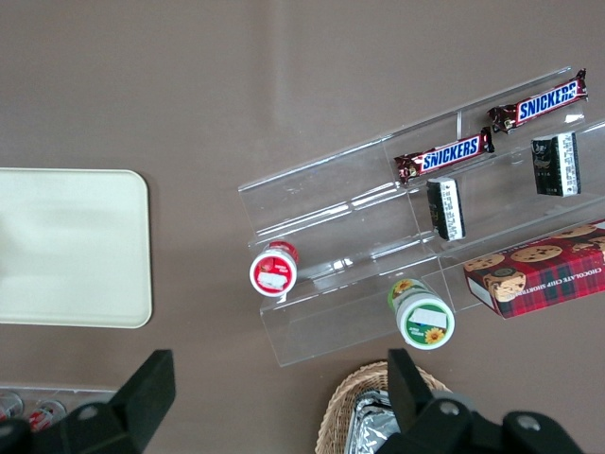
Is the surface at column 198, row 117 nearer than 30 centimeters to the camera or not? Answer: no
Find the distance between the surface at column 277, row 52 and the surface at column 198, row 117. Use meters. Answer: 0.152
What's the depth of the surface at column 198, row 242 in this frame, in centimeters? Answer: 59.5
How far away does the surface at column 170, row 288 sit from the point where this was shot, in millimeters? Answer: 608
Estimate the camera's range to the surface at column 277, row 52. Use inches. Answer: 21.5
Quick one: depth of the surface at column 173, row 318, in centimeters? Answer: 61.3
